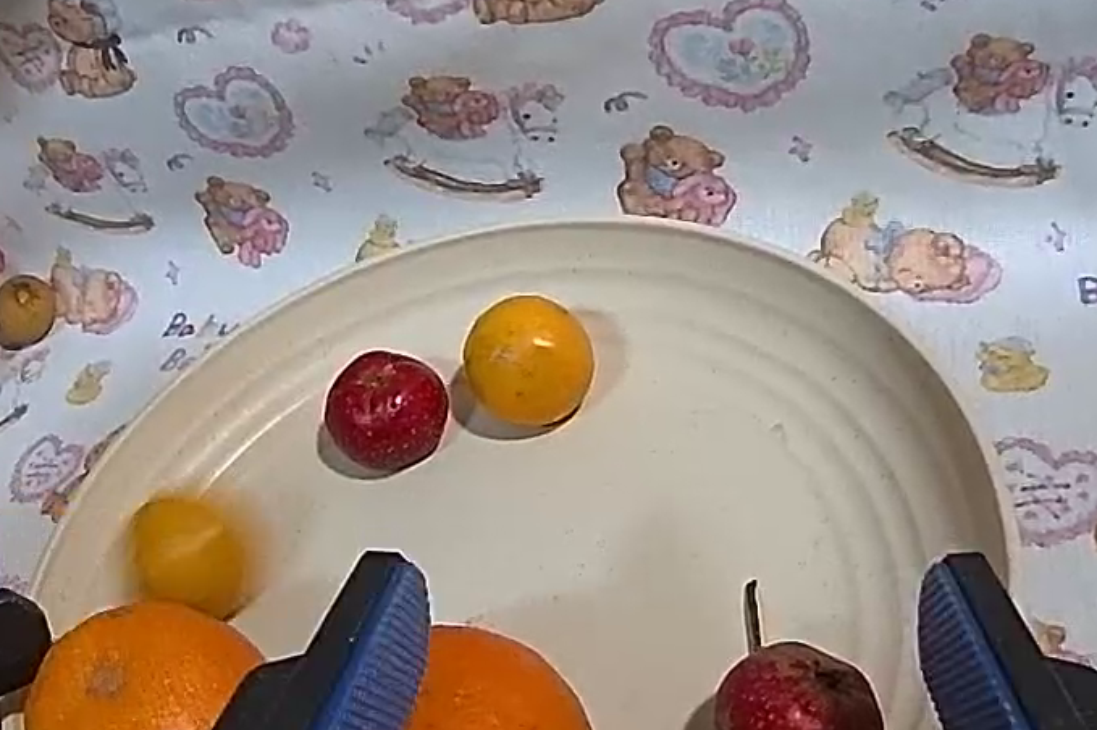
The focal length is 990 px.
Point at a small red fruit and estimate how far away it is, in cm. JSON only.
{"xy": [386, 411], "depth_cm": 20.7}
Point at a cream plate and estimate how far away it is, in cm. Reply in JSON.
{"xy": [837, 419], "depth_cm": 19.8}
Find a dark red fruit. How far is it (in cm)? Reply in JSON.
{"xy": [797, 716], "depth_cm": 13.5}
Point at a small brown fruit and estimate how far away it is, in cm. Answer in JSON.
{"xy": [23, 310], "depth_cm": 28.3}
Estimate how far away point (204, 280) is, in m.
0.29
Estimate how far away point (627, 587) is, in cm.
18.2
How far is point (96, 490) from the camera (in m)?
0.19
